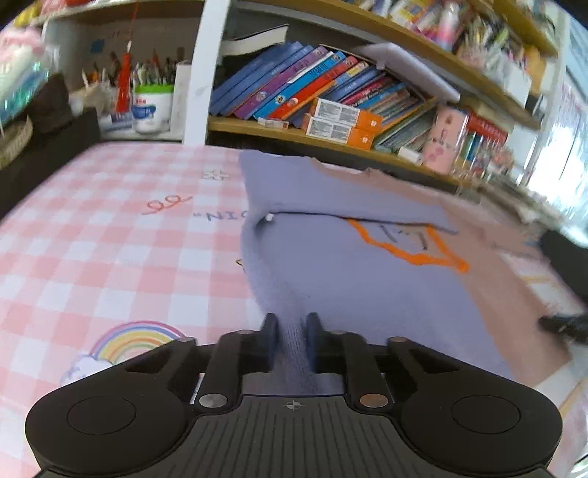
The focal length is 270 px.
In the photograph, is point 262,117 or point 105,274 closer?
point 105,274

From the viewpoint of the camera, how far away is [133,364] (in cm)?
7.0

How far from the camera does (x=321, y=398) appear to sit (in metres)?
0.061

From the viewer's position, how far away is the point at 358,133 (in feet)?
1.688

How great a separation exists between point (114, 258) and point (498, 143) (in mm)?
936

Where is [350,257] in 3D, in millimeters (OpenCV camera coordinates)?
(48, 3, 234)

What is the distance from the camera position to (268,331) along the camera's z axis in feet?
0.357

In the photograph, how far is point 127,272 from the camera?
0.176m

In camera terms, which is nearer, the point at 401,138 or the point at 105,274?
the point at 105,274

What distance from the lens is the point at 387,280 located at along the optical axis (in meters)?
0.215

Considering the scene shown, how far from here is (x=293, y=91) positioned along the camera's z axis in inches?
19.31

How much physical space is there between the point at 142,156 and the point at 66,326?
319 millimetres

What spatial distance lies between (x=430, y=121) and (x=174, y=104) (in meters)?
0.587

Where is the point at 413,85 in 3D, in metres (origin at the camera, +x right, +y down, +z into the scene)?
(0.275, -0.389, 0.506)

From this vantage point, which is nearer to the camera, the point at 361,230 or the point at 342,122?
the point at 361,230

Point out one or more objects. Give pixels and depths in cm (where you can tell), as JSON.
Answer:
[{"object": "two-tone knit sweater", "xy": [368, 294], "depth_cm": 19.8}, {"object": "pen pot", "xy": [153, 110], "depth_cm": 43.0}, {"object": "pink checked tablecloth", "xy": [110, 239], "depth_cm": 19.9}, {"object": "woven basket", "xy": [15, 142]}]

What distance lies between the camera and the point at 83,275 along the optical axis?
0.160 meters

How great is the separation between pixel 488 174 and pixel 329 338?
79.7 centimetres
